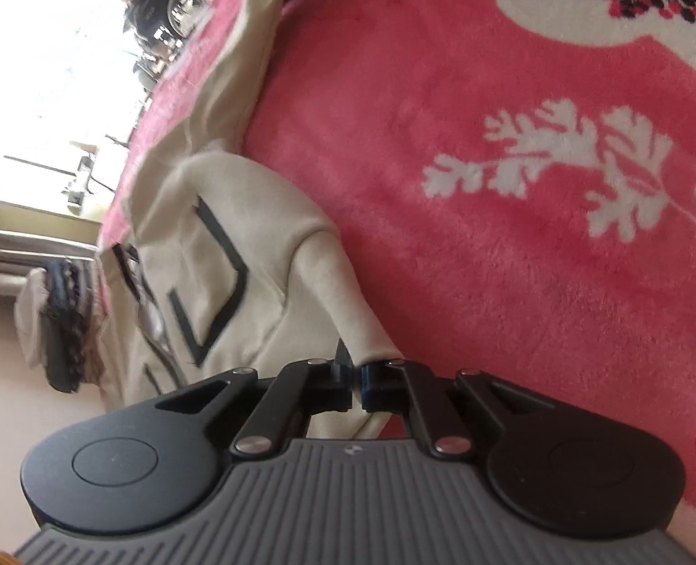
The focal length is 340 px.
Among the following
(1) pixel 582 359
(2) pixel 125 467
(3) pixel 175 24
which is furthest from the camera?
(3) pixel 175 24

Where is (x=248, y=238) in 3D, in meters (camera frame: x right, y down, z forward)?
(-0.061, -0.027, 0.200)

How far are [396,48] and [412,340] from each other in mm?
205

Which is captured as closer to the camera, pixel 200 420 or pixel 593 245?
pixel 200 420

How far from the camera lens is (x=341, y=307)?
14.7 centimetres

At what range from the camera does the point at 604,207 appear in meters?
0.12

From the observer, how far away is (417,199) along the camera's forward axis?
183 millimetres

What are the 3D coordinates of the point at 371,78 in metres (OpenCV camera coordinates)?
(0.017, -0.149, 0.215)

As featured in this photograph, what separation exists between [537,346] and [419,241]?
8.3cm

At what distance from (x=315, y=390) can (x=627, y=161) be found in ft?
0.54

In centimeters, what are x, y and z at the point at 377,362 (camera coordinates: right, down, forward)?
(0.9, 2.5, 10.4)

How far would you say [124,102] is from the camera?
2296 mm

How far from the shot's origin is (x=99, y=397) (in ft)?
2.03

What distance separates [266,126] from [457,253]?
0.22 m

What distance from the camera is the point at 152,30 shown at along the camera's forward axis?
130.7 centimetres

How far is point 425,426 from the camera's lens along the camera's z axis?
6.4 centimetres

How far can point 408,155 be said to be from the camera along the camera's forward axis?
189 millimetres

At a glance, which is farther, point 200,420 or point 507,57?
point 507,57

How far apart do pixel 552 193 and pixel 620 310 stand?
64mm

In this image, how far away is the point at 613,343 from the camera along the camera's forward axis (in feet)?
0.37

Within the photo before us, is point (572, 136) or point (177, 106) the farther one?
point (177, 106)

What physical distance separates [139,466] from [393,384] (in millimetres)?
69

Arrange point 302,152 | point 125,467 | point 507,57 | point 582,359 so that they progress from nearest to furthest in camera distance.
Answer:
point 125,467
point 582,359
point 507,57
point 302,152
